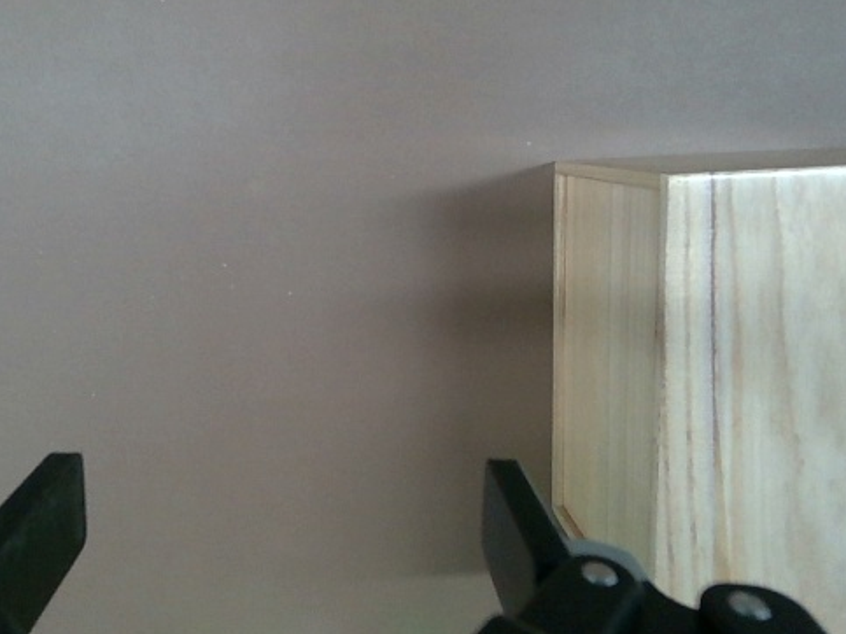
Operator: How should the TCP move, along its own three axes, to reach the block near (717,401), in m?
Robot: Right 0.262 metres / down 0.065 metres / forward 0.269 metres
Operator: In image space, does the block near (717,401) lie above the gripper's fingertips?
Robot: Yes
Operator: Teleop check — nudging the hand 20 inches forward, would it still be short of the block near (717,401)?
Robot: No
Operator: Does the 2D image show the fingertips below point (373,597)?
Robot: No
